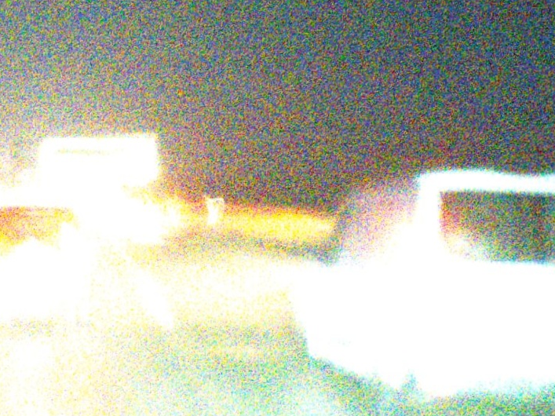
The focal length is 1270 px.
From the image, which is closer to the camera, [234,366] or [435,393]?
[435,393]

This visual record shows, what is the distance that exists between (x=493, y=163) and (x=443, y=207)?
56cm

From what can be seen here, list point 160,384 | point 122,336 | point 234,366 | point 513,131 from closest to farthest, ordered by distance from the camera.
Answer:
1. point 513,131
2. point 160,384
3. point 234,366
4. point 122,336

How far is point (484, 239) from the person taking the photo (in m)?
7.98

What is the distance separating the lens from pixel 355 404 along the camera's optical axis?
10.5 m

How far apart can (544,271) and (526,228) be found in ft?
0.90

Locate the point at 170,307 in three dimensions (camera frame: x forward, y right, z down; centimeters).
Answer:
(1957, -165, 146)

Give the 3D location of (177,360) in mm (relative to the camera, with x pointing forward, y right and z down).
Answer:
(12625, -999, 1450)

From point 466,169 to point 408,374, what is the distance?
4.64 ft

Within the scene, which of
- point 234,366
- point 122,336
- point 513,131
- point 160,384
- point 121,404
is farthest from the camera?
point 122,336

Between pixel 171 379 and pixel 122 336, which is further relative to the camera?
pixel 122 336

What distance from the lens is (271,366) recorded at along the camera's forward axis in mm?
12540

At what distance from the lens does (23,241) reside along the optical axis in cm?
1391

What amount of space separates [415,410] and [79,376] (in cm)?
405

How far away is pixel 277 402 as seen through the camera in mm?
10343

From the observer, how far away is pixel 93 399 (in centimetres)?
995

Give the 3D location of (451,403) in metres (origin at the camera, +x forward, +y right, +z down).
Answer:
(8.04, 1.06, 1.14)

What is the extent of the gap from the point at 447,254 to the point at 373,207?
2.46 meters

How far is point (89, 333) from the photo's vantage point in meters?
14.1

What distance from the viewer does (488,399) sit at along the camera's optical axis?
7835 mm

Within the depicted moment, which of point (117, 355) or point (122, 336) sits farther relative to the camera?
point (122, 336)

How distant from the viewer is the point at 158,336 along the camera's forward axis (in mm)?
14573

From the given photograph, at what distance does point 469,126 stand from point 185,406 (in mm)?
3317
